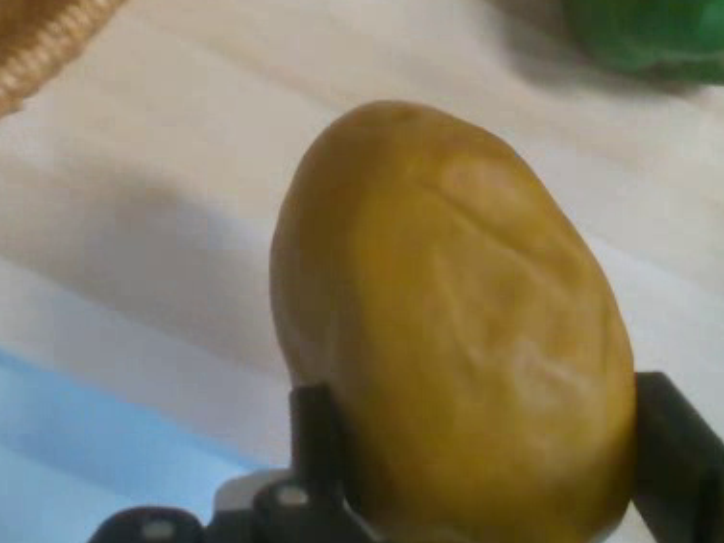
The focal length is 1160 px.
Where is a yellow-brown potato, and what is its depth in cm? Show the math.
Pixel: (442, 296)
Opposite edges: (342, 411), (604, 277)
Size in pixels = sqrt((604 - 342)^2 + (411 - 277)^2) = 294 px
True size: about 4.3 cm
Depth = focal length * true size / size in pixels = 1160 * 4.3 / 294 = 17.0 cm
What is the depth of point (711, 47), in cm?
29.2
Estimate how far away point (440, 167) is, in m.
0.175
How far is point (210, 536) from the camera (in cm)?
14.0
